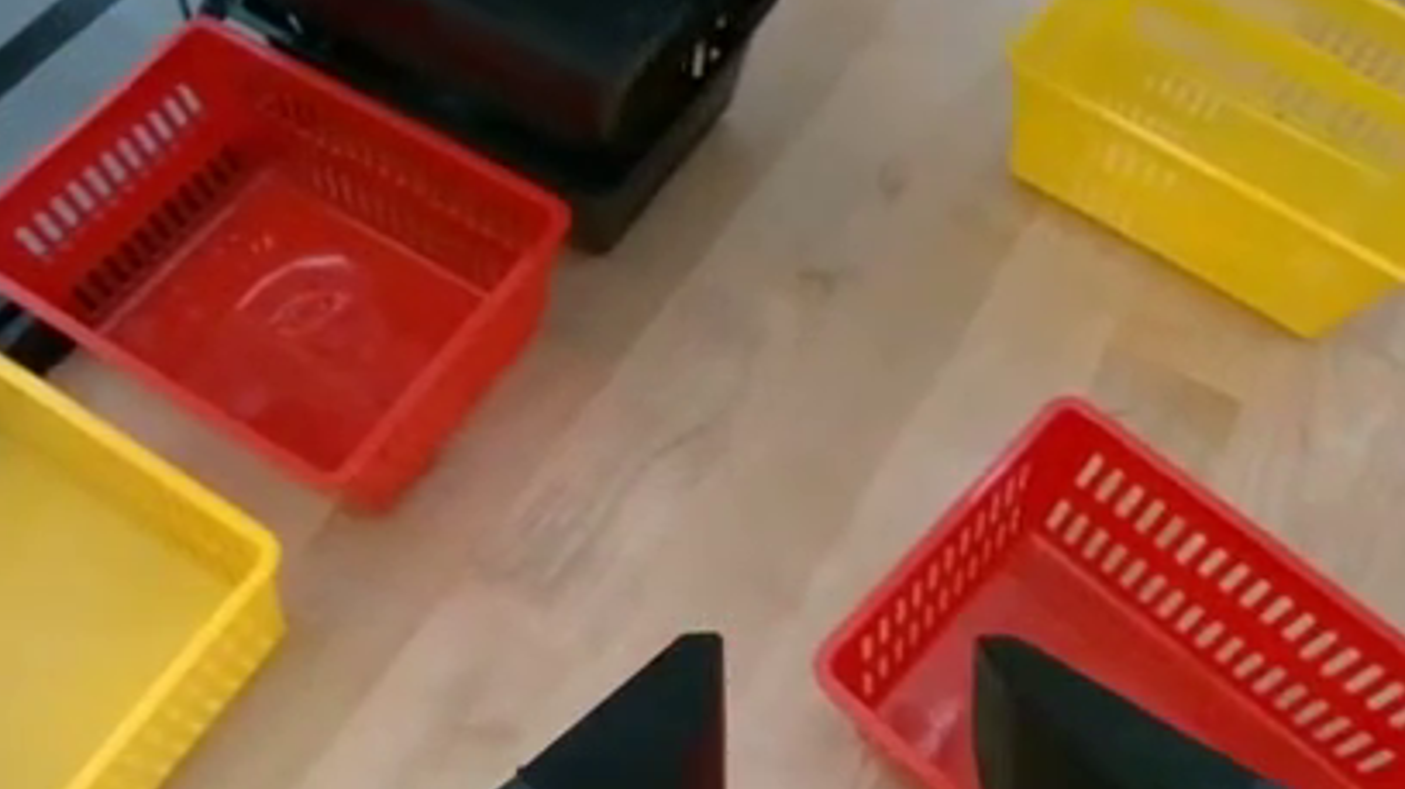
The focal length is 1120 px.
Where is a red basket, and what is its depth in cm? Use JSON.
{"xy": [280, 253], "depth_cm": 38.2}
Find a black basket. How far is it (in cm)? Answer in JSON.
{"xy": [611, 177], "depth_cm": 36.1}
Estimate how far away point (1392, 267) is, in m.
0.338
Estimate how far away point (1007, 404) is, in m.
0.374
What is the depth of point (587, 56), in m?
0.316
